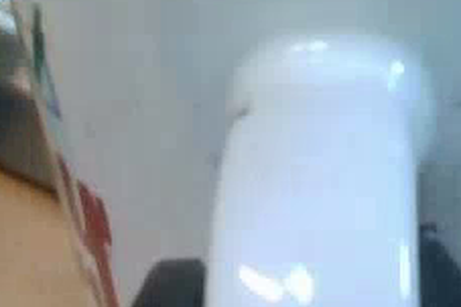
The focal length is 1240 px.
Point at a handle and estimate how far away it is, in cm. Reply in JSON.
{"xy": [309, 297], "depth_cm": 9.3}
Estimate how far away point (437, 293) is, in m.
0.096
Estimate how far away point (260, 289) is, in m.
0.093
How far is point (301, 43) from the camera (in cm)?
11.7
